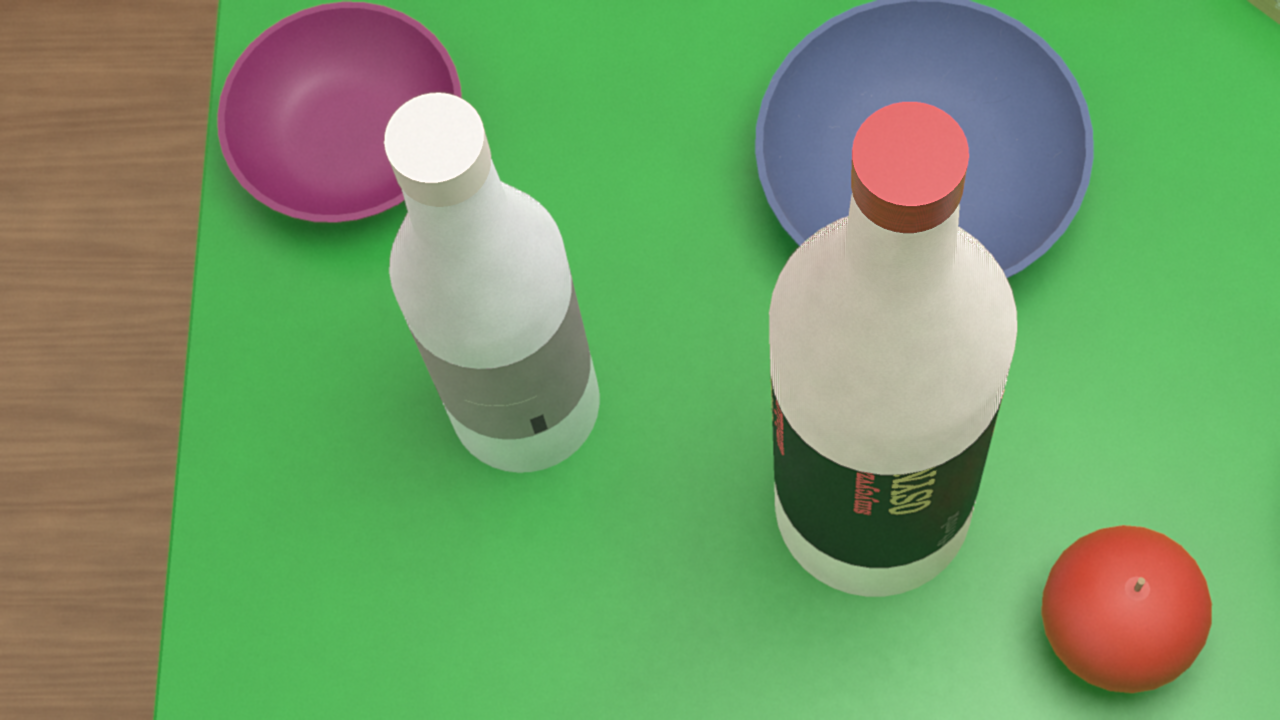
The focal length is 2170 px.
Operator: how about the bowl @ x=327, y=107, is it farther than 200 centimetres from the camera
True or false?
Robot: False.
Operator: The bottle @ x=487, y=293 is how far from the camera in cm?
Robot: 70.9
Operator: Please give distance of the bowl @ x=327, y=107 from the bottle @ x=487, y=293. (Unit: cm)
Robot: 23.7
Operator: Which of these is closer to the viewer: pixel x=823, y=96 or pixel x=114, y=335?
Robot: pixel x=823, y=96
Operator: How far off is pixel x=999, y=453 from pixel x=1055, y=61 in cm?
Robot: 15.9
